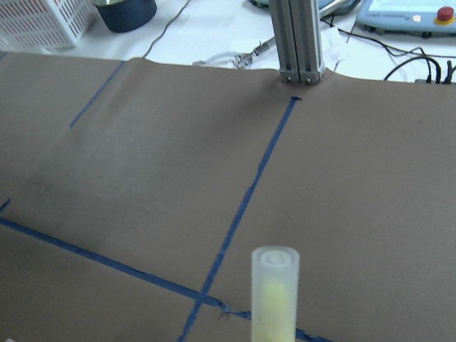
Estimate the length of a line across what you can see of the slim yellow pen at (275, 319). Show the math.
Actual size ≈ 1.5 cm
Edge pixels: (252, 319), (295, 319)
Size in the image = 295 − 252 = 43 px
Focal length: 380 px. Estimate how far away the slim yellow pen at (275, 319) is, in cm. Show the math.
Depth = focal length × actual size ÷ size in the image = 380 × 1.5 ÷ 43 = 13.3 cm
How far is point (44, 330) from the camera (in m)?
0.467
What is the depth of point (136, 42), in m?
1.025
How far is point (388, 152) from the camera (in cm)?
49.5
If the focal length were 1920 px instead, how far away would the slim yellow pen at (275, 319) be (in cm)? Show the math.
Depth = focal length × actual size ÷ size in the image = 1920 × 1.5 ÷ 43 = 67.0 cm
